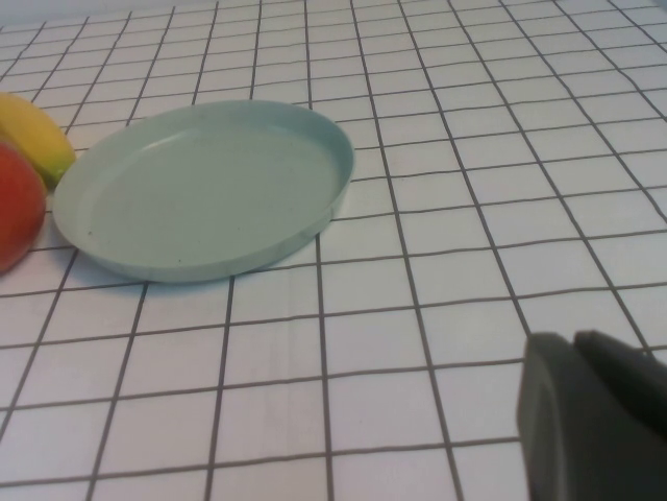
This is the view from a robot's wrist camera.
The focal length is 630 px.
What's the camera's distance to the spot at [258, 65] (centimeters)? Round it. Tell me briefly.
=> About 62 cm.
Estimate the camera's range to the spot at [496, 137]. I need it in centimeters. Round it. Tell me briefly.
=> The depth is 47 cm.
Depth to the spot at [404, 228], please. I need it in centimeters. Round it. Tell me briefly.
=> I'd estimate 39 cm.
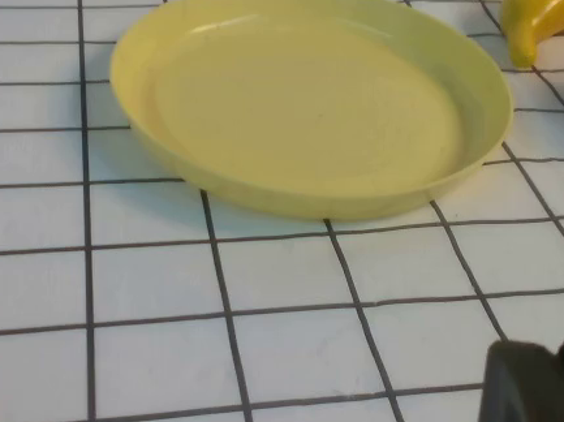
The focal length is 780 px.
What's the camera's distance to the spot at [516, 74] (centimeters)? Round it. Tell me briefly.
=> About 42 cm.
Estimate the camera's range to the spot at [384, 186]. I need it in centimeters. Round it. Tell me briefly.
=> The depth is 34 cm.
Depth to the spot at [408, 335], please. I need it in centimeters. Round it. Tell me briefly.
=> I'd estimate 27 cm.
